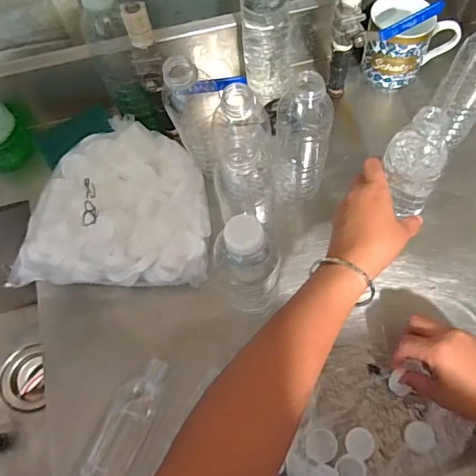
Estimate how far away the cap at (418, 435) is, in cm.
46.2
